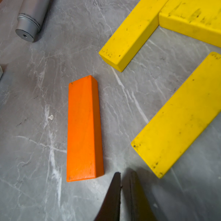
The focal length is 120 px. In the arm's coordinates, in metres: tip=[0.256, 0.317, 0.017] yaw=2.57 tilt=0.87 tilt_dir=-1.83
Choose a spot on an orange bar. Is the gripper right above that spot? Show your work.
Orange bar: pixel (84, 130)
Going straight down, the gripper lands at: (128, 177)
Offset right in the picture ≈ -0.037 m
Offset up in the picture ≈ 0.036 m
Picture right, in the arm's axes = (cos(yaw), sin(yaw)) = (cos(2.57), sin(2.57)) = (-0.841, 0.541)
Picture up, in the arm's axes = (-sin(yaw), cos(yaw)) = (-0.541, -0.841)
Move = offset right × picture right + offset up × picture up = -0.037 × (-0.841, 0.541) + 0.036 × (-0.541, -0.841) = (0.012, -0.050) m
Target = tip + move = (0.256, 0.317) + (0.012, -0.050) = (0.268, 0.267) m
Distance to move = √(0.012² + (-0.050)²) = 0.051 m
Lined up (within 0.02 m)? 0.051 ≥ 0.02, so no
